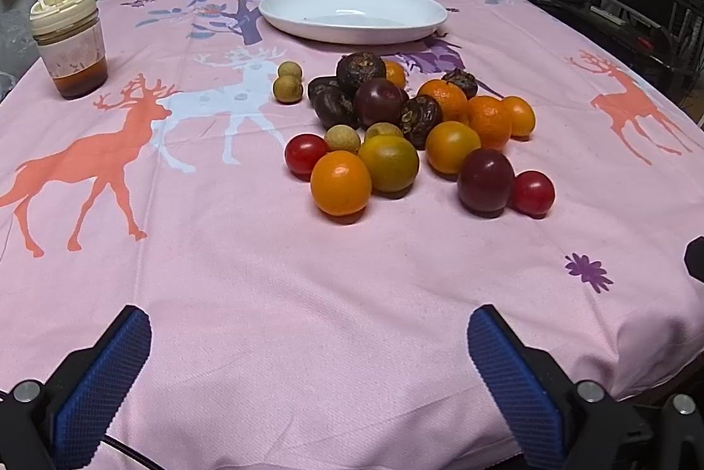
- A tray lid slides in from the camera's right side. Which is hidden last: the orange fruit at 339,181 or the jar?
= the jar
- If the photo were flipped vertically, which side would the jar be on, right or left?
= left
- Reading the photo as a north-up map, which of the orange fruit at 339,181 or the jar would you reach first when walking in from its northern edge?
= the jar
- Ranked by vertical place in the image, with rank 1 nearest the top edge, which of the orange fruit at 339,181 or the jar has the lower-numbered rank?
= the jar
